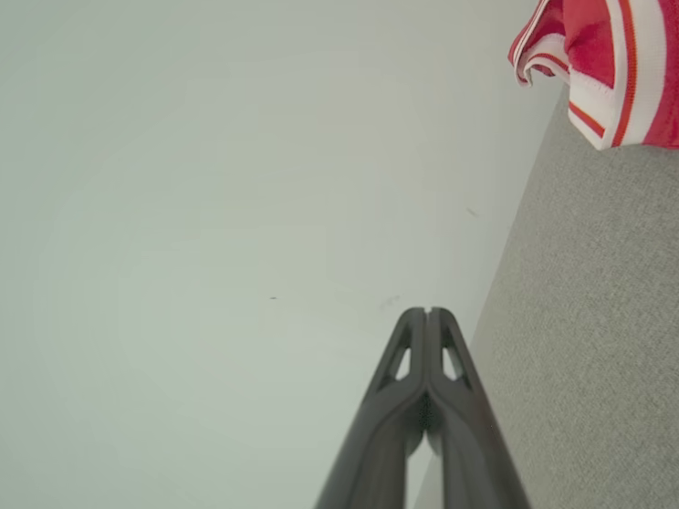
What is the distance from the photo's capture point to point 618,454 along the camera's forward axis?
0.629 feet

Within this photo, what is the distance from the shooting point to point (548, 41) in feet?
0.702

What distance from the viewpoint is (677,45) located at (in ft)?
0.406

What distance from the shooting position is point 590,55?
0.157 metres

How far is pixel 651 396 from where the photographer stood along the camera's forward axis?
0.175 metres

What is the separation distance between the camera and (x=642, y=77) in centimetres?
13.1

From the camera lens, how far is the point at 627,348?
196 mm
